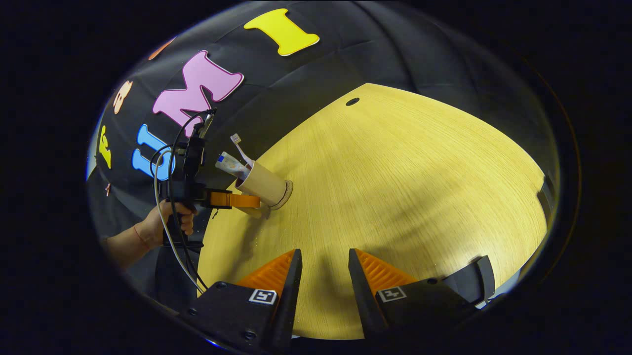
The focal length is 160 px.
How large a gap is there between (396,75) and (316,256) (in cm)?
76.1

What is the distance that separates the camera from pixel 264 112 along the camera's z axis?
54.2 cm

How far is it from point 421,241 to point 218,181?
34.34 inches

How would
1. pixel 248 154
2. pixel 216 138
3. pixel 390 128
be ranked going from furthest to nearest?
pixel 248 154, pixel 216 138, pixel 390 128

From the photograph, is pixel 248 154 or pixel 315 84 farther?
pixel 248 154

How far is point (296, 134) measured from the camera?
568 millimetres

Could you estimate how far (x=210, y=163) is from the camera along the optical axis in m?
0.631

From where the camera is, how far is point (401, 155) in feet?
0.722

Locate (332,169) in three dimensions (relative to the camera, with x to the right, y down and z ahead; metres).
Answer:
(0.031, -0.028, 0.308)

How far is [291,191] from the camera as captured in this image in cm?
35.0

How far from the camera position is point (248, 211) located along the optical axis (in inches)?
12.51

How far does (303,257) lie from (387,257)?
128 mm

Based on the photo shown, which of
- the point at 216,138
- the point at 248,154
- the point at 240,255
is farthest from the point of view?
the point at 248,154

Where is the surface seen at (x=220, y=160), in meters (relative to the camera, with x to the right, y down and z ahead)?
(-0.197, -0.049, 0.284)

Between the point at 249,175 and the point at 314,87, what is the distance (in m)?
0.467

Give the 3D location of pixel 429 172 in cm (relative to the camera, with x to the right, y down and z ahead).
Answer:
(15.1, -1.5, 17.2)

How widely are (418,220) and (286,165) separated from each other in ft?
1.251

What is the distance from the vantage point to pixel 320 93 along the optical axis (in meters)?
0.534

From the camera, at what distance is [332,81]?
1.627 feet

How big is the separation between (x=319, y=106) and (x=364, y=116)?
0.979ft

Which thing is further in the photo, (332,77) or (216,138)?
(216,138)

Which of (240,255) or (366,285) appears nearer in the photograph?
(366,285)

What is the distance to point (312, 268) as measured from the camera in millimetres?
196
